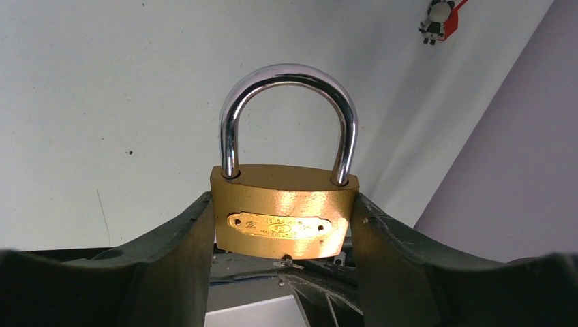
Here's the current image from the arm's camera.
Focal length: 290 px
true distance the surface at (111, 210) to the surface at (521, 98): 80.4 centimeters
the surface at (273, 114) depth from viewpoint: 35.5 centimeters
the surface at (435, 86) distance to camera: 50.2 centimeters
camera-to-surface at (381, 84) distance: 43.0 centimeters
the surface at (521, 98) distance from lens: 64.7 centimeters
